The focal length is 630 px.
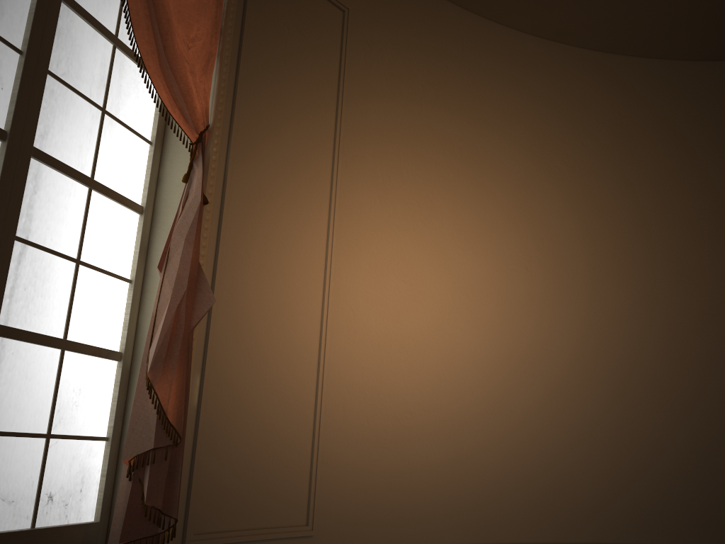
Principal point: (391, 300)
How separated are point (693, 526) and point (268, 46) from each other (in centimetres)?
368

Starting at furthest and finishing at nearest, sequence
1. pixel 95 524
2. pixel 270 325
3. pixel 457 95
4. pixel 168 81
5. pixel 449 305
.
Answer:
pixel 457 95 > pixel 449 305 > pixel 270 325 > pixel 168 81 > pixel 95 524

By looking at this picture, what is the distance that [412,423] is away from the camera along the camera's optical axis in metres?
3.39

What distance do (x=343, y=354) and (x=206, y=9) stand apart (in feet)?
5.58

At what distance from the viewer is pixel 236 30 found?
9.41 ft

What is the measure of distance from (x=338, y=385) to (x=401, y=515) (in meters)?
0.77

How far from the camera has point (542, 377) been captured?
3.88 metres

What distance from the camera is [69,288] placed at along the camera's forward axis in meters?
2.28

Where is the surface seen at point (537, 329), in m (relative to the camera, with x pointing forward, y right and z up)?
(3.93, 0.91, -0.18)

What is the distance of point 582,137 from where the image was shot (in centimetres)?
437

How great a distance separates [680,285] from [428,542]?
2.40m

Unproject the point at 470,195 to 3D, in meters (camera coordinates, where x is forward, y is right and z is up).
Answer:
(3.92, 0.49, 0.66)

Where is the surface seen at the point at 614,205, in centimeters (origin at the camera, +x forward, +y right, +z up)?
(430, 153, 66)

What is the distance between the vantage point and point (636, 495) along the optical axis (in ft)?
12.7

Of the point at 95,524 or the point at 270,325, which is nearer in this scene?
the point at 95,524

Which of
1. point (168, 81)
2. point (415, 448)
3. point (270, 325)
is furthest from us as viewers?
point (415, 448)

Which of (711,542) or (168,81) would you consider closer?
(168,81)

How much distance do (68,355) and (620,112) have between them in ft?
12.8

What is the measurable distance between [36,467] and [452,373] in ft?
7.06

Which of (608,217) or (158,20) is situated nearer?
(158,20)

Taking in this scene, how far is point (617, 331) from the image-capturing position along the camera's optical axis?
4090mm

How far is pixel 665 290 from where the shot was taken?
165 inches

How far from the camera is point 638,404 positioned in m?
4.00
